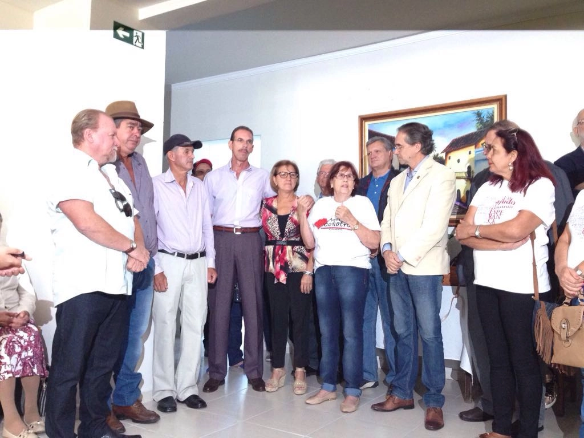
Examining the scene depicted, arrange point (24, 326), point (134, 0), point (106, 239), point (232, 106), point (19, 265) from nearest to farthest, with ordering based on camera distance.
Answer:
1. point (19, 265)
2. point (106, 239)
3. point (24, 326)
4. point (134, 0)
5. point (232, 106)

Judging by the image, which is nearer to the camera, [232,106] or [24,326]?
[24,326]

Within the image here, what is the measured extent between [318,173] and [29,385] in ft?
8.22

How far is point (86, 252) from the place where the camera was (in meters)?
2.27

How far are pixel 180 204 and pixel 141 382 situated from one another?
3.87 ft

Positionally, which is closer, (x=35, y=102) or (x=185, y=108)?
(x=35, y=102)

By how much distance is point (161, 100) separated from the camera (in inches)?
147

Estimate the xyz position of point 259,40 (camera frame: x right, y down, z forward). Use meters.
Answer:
(-0.30, -1.67, 4.96)

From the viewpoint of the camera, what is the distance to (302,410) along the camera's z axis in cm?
322

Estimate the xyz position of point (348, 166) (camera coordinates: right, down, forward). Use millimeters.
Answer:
(355, -334, 3357)

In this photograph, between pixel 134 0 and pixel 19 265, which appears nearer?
pixel 19 265

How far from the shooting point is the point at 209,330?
3.66m

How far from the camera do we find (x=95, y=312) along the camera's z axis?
2.28 m

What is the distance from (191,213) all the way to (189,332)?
75cm

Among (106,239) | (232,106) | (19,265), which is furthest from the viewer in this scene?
(232,106)

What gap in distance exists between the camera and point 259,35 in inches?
191

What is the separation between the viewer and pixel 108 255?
2328 mm

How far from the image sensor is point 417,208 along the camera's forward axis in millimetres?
3031

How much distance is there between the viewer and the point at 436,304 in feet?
9.82

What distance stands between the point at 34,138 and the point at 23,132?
0.09 meters

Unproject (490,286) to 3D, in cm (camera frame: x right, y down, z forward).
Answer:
(94, 32, 252)

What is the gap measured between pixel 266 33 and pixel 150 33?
1.34 metres

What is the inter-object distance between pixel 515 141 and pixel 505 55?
2.10m
